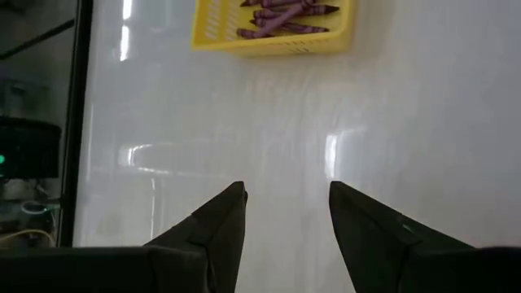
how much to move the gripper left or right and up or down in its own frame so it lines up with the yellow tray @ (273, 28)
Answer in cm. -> 0.1 to the left, 7.8 up
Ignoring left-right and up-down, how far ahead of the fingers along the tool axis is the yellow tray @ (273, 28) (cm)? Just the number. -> 18.2
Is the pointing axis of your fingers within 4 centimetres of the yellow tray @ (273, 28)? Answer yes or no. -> no
